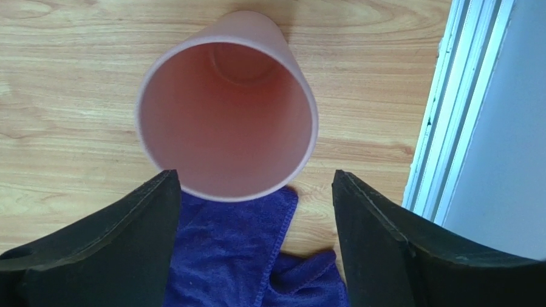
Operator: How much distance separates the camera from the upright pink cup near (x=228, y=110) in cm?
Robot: Around 27.0cm.
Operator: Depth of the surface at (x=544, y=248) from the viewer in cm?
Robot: The depth is 29.3cm.
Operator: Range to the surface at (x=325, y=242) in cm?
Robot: The depth is 39.4cm.
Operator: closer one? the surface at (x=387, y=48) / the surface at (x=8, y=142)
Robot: The surface at (x=387, y=48) is in front.
